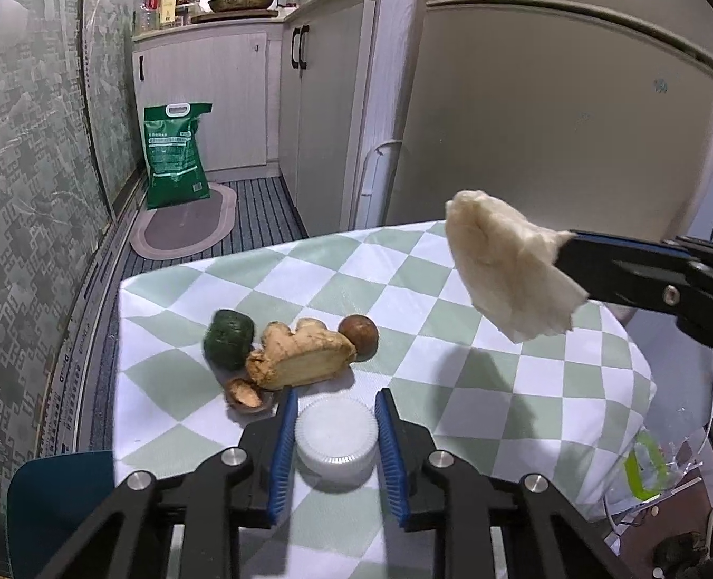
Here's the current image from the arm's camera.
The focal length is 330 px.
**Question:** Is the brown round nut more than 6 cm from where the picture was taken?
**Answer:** yep

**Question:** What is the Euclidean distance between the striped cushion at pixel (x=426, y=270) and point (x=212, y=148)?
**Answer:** not found

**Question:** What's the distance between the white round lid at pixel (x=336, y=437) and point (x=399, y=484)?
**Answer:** 3.4 cm

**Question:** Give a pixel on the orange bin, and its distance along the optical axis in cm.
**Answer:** no orange bin visible

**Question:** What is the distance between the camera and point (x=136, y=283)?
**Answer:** 15.4 cm

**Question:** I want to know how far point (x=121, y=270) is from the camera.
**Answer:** 78.9 cm

